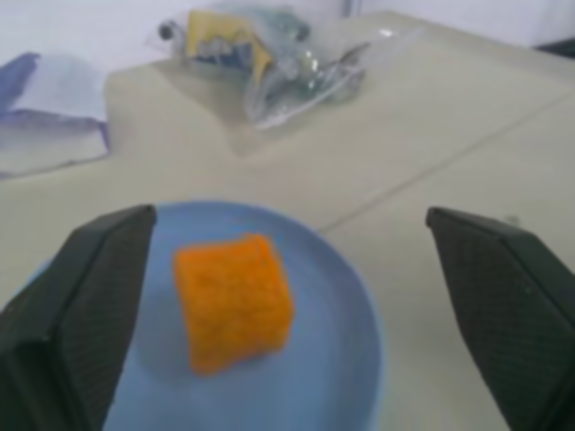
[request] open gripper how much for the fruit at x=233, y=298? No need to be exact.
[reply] 5 cm.
